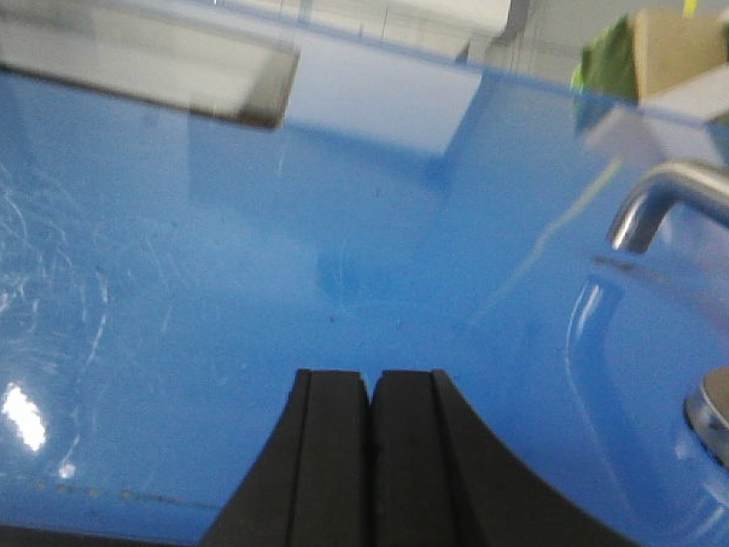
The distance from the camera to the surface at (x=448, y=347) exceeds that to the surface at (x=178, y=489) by 77 mm.
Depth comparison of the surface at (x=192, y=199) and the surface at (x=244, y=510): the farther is the surface at (x=192, y=199).
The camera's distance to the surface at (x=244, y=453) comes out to 184 mm.
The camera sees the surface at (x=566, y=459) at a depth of 211 mm.
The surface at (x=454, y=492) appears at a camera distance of 79 mm.
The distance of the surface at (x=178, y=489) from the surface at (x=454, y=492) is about 117 mm.
